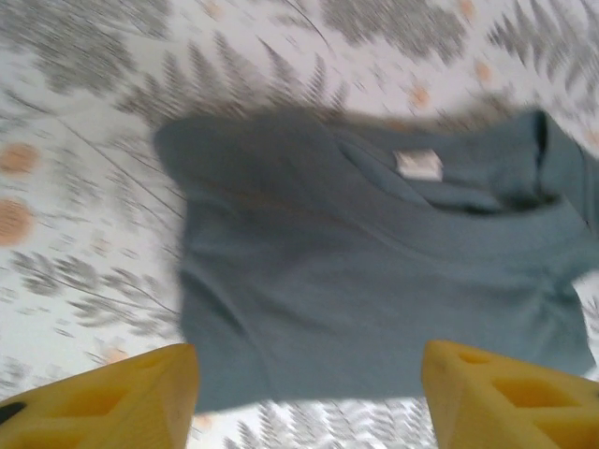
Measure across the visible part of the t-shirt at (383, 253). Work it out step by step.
Actual size ≈ 16.5 cm
Opposite edges: (375, 126), (394, 396)
Size in pixels = √((394 - 375)² + (396 - 126)²) = 271 px
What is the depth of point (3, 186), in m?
0.21
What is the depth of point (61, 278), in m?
0.21
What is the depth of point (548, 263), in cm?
21.6
